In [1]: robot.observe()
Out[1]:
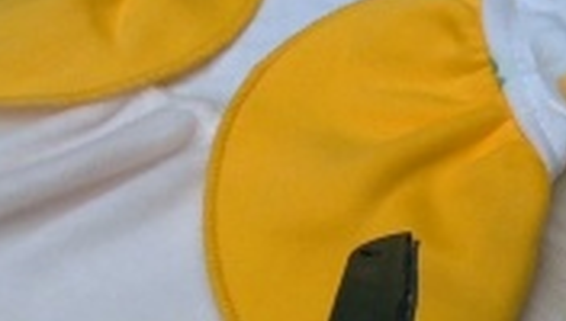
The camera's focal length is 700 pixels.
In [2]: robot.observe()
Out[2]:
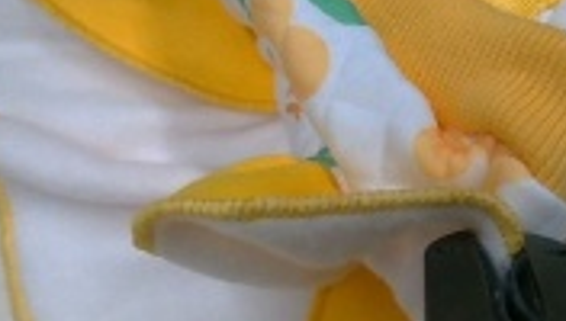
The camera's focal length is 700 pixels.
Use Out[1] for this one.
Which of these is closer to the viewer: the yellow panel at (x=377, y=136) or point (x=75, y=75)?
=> The yellow panel at (x=377, y=136)
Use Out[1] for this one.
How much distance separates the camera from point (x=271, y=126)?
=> 17.7 centimeters
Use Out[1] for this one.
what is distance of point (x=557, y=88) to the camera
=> 15.8 centimeters
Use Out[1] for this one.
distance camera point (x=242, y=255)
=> 15.7 centimeters
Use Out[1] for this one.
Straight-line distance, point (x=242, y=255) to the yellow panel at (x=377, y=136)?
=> 4.2 centimeters
